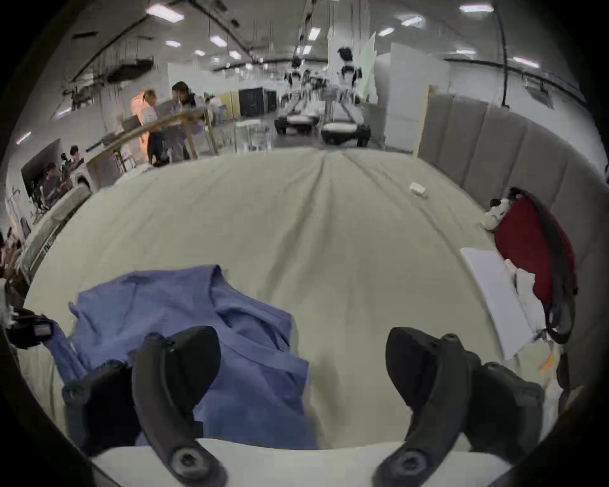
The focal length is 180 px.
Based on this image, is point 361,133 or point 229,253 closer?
point 229,253

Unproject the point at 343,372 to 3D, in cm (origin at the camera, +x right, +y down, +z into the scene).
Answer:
(4.0, 13.1, 15.1)

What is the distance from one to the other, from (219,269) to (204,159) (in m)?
0.65

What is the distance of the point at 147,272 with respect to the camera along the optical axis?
0.22m

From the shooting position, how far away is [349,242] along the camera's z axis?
0.28 m

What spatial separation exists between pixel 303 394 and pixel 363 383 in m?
0.06

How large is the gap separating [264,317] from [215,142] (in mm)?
2272

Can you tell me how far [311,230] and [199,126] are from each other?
8.367 ft

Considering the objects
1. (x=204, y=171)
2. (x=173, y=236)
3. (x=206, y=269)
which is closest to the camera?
(x=206, y=269)

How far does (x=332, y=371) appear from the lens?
0.498ft

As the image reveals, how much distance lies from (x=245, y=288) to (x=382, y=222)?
0.27 meters

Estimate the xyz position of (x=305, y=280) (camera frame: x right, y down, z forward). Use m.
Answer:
(0.002, 0.049, 0.233)

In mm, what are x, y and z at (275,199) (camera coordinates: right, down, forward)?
(-63, -95, 378)

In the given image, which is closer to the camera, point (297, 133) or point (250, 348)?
point (250, 348)

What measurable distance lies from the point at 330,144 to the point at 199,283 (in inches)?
103.42

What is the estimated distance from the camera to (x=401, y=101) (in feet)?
5.91

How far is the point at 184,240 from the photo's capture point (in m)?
0.29

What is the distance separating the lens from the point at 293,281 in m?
0.23

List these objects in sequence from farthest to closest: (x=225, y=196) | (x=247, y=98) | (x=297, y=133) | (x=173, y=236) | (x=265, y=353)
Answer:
(x=247, y=98)
(x=297, y=133)
(x=225, y=196)
(x=173, y=236)
(x=265, y=353)

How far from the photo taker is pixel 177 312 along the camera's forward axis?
0.598 ft

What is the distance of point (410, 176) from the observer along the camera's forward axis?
49.6 cm

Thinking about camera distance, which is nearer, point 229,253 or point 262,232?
point 229,253

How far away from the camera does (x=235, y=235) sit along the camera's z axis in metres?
0.30
